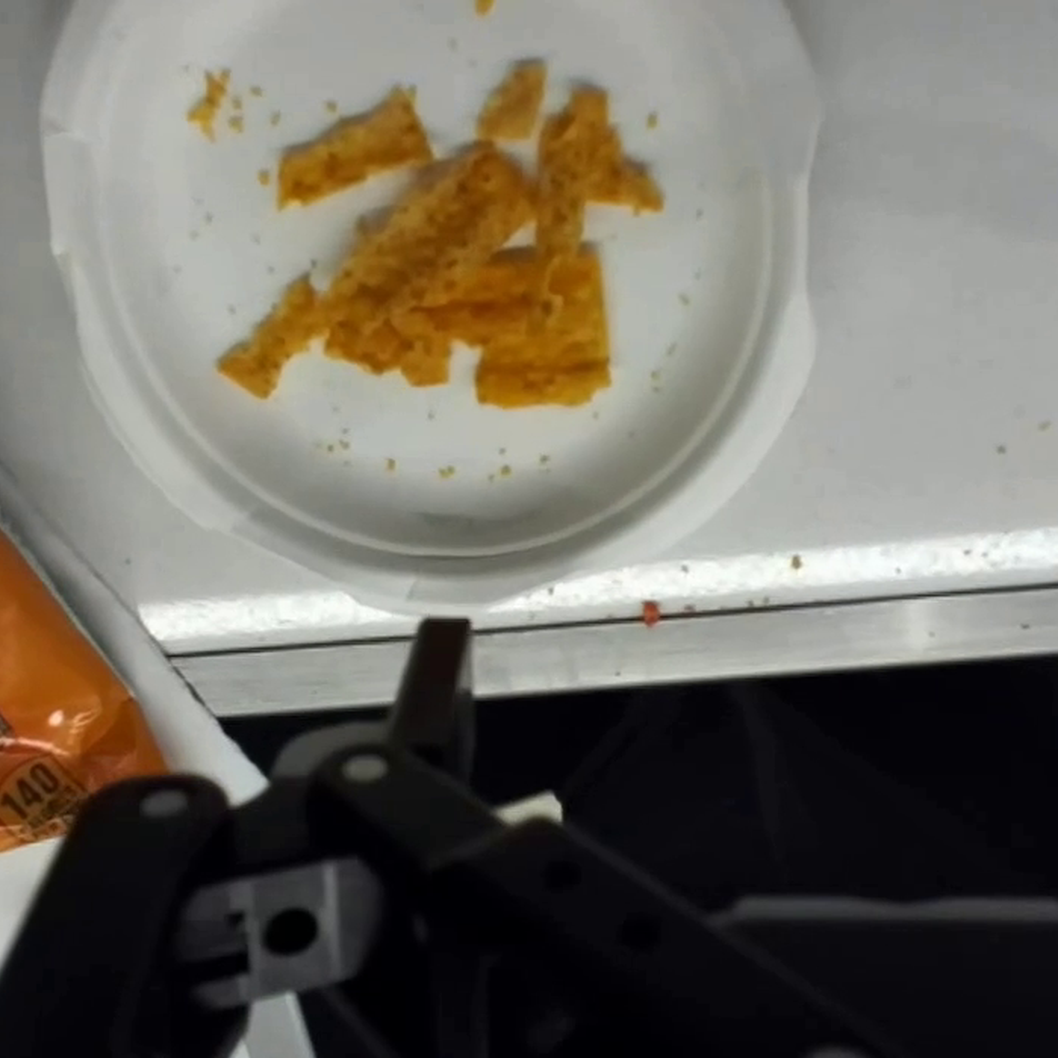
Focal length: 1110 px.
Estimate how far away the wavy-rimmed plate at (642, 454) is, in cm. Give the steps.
True size ≈ 14.0 cm
Opposite edges: (74, 304), (807, 304)
Size in pixels = 807 − 74 = 733 px
Distance from the camera = focal length × true size ÷ size in pixels = 1110 × 14.0 ÷ 733 = 21.2 cm
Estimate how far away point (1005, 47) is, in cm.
20.2
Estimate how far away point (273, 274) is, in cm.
22.5
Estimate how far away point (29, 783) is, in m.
0.25
